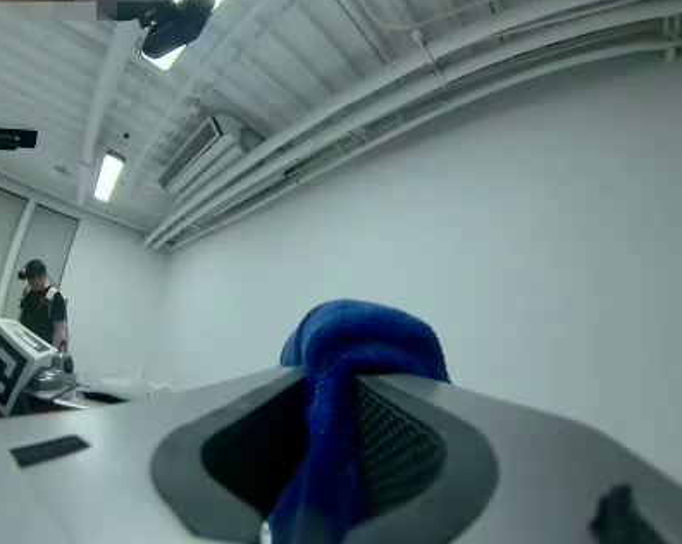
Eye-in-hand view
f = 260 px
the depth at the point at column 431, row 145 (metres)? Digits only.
1.42
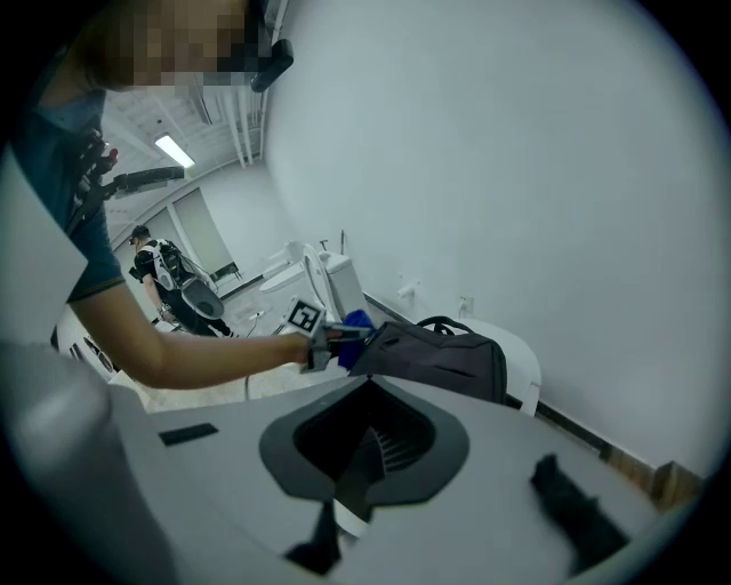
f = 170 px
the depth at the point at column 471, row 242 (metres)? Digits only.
0.56
